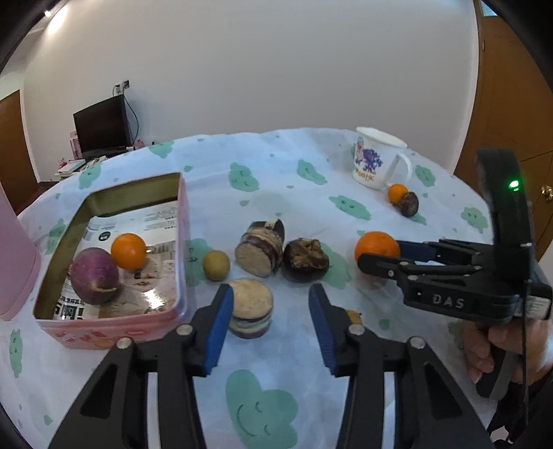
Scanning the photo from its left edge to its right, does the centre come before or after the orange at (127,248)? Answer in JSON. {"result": "after"}
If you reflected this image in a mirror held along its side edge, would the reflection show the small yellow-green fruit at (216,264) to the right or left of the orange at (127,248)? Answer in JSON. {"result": "left"}
